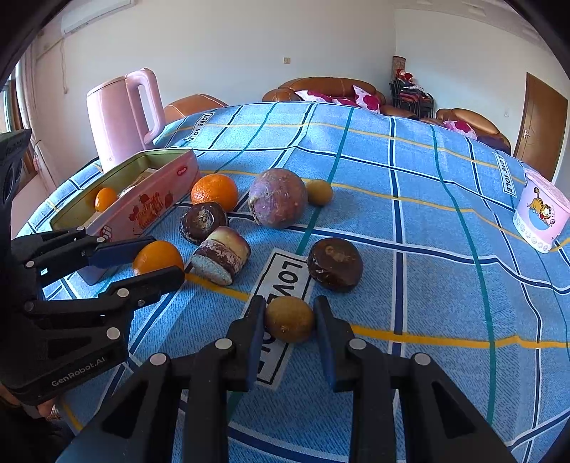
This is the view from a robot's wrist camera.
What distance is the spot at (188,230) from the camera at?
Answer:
It's roughly 0.166 metres from the lens.
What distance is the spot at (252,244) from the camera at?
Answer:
It's roughly 0.174 metres from the lens.
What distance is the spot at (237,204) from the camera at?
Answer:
It's roughly 0.215 metres from the lens.
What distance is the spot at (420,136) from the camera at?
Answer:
It's roughly 0.287 metres from the lens.
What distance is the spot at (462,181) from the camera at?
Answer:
It's roughly 0.245 metres from the lens.
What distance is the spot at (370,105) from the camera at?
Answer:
It's roughly 2.324 metres from the lens.
